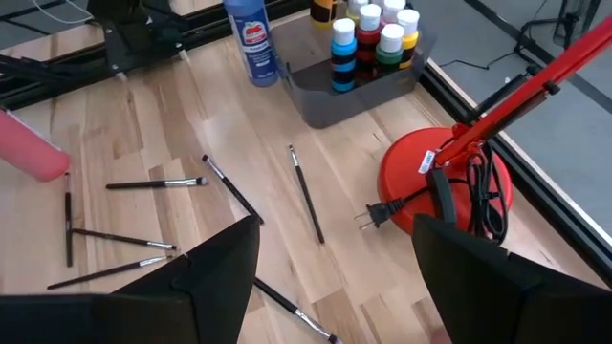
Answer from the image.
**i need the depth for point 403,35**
37.3 cm

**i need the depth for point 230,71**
51.2 cm

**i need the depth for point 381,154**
40.7 cm

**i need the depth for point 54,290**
34.7 cm

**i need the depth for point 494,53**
167.8 cm

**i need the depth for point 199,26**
55.9 cm

